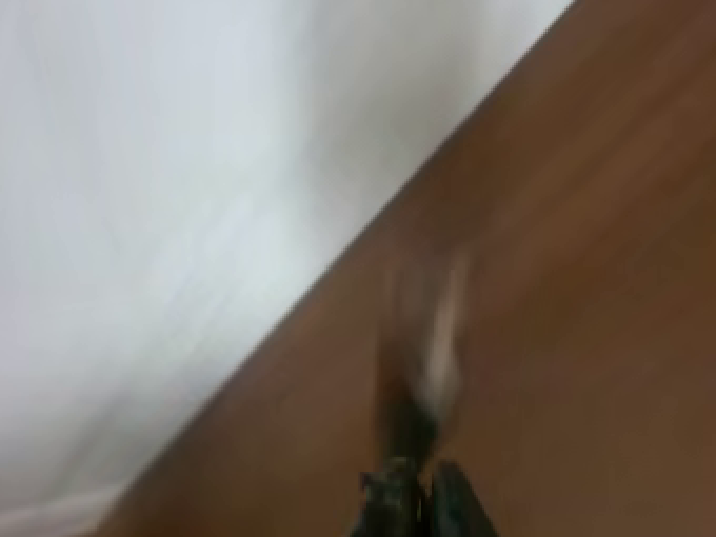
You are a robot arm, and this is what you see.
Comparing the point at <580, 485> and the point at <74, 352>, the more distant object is the point at <74, 352>.
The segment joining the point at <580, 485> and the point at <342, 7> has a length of 37.1 cm.
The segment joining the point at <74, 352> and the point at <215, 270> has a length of 16.6 cm.
